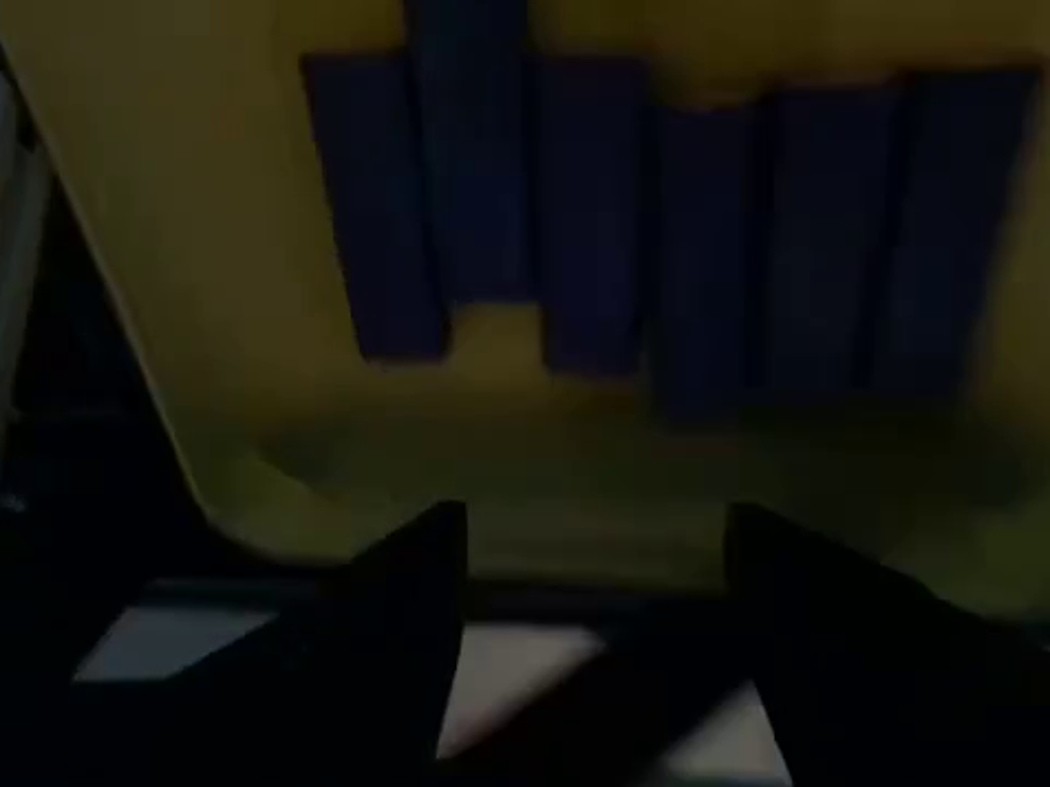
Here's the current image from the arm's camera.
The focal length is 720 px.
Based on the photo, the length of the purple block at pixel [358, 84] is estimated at 0.05 meters.
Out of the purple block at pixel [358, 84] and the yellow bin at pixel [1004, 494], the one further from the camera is the yellow bin.
